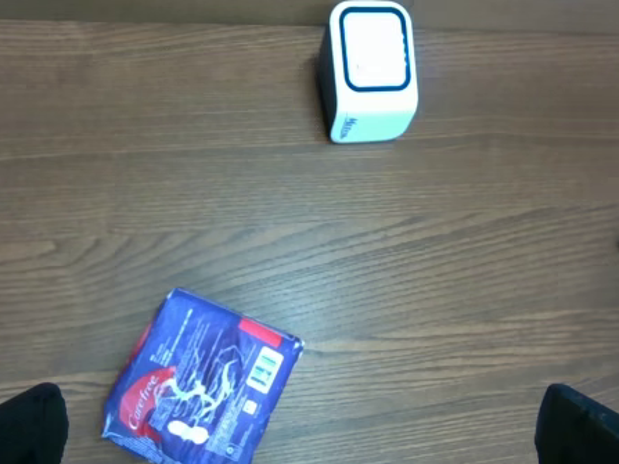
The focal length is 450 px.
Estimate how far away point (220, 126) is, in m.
0.48
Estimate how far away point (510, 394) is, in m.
0.45
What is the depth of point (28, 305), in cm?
39.5
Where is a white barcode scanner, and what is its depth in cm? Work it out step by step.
Position in the image: (367, 53)
Edges: (318, 74), (415, 68)
Apparent size = √((415 − 318)² + (74 − 68)²) = 97 px
Real size ≈ 10.2 cm
Distance = focal length × real size ÷ apparent size = 450 × 10.2 ÷ 97 = 47.3 cm
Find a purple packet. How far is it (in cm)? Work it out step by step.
Position in the image: (201, 381)
Edges: (129, 361), (267, 419)
Apparent size = √((267 − 129)² + (419 − 361)²) = 150 px
Real size ≈ 11.6 cm
Distance = focal length × real size ÷ apparent size = 450 × 11.6 ÷ 150 = 34.8 cm
